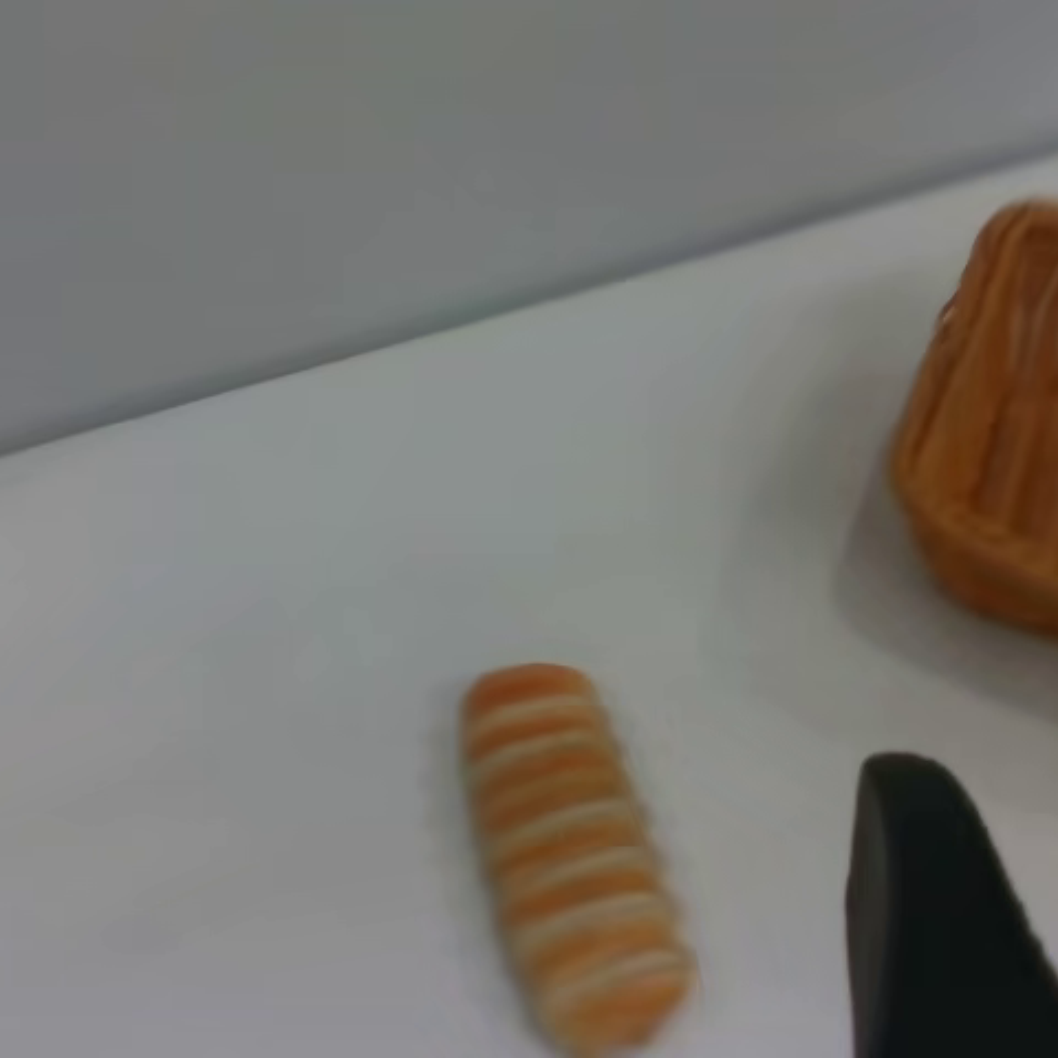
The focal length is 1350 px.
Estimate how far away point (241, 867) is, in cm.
51.7
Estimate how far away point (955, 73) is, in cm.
71.2
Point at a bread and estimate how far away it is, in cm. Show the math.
Location: (587, 915)
Edge pixels: (492, 884), (643, 831)
Span in the image = √((643 − 492)² + (884 − 831)²) = 160 px
Physical span ≈ 5.8 cm
Depth = focal length × physical span / span in the image = 1350 × 5.8 / 160 = 48.9 cm
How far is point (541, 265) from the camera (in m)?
0.70
